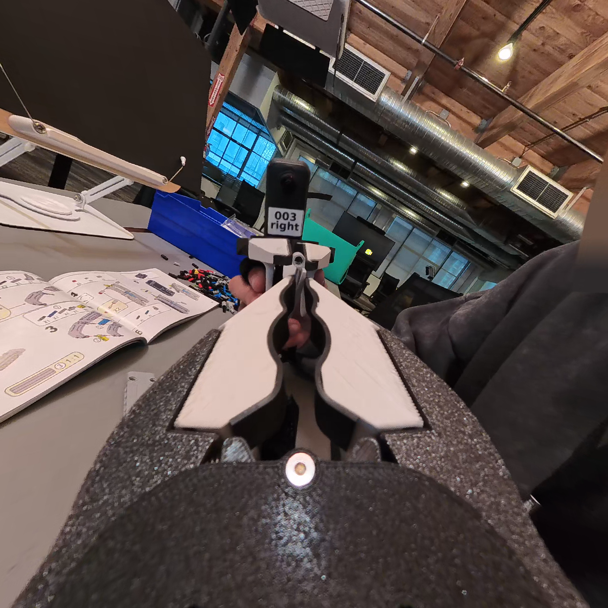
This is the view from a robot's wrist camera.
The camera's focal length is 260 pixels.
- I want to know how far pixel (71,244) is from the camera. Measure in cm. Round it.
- It's about 38 cm away.
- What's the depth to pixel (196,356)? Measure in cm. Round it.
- I'd estimate 8 cm.
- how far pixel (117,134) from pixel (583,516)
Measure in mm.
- They're about 684 mm apart.
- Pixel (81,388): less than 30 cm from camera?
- yes
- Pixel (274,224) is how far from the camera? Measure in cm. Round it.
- It's 29 cm away.
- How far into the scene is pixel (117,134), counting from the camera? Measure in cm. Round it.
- The depth is 39 cm.
